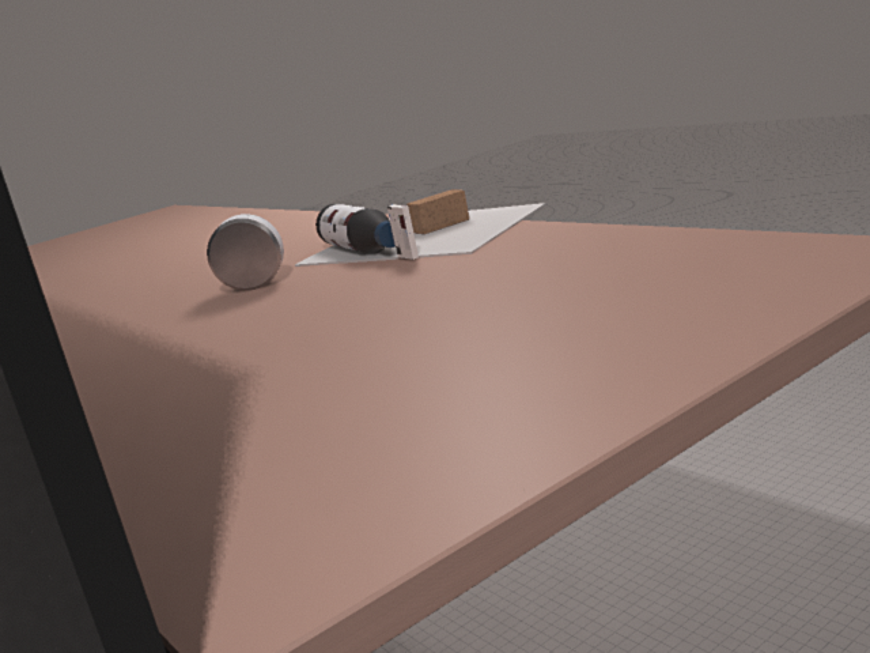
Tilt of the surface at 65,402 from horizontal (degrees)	90
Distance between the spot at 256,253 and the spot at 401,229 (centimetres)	17.0
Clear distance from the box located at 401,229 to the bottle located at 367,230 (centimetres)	0.5
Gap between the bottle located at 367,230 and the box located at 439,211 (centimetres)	4.7
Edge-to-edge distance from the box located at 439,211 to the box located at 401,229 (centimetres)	9.9
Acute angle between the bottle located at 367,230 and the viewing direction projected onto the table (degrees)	26
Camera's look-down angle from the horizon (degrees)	17
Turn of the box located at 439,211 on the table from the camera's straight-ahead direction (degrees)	61
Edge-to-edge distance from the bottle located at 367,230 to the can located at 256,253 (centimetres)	7.7
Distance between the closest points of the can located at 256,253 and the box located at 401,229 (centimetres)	13.0
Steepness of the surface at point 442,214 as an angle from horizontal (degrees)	90
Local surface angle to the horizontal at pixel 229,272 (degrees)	90
